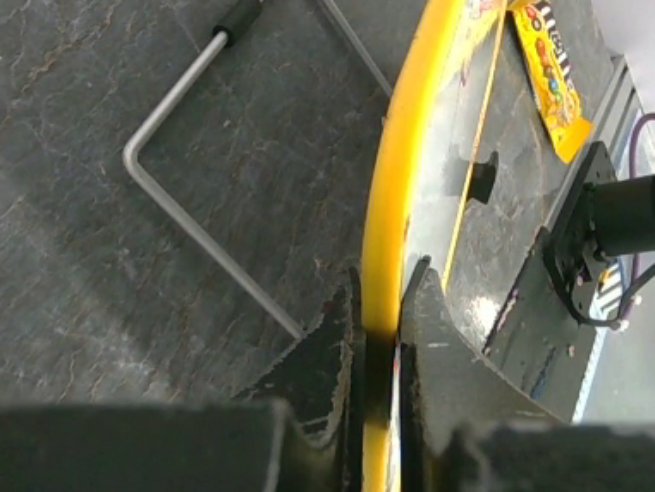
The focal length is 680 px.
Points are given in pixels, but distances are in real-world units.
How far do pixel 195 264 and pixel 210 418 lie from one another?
0.219 m

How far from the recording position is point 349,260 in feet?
1.040

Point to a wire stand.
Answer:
(131,152)

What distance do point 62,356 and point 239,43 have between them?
0.471 ft

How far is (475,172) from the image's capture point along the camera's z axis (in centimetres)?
36.9

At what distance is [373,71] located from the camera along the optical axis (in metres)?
0.352

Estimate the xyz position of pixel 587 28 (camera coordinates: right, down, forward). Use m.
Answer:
(0.272, -0.228, 0.670)

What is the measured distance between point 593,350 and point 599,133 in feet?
0.751

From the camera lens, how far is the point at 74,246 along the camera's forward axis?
8.56 inches

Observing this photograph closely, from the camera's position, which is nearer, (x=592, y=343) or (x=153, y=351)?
(x=153, y=351)

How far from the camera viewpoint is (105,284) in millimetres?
223

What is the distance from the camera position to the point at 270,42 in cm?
29.6

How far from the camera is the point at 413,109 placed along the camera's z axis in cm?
9.5

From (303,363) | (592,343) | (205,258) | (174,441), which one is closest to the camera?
(174,441)

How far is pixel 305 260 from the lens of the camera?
0.969 feet

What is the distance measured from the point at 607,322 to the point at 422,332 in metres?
0.495

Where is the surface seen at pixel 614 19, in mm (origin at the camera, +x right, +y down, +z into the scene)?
(328, -258, 725)

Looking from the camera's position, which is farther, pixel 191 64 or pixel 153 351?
pixel 191 64
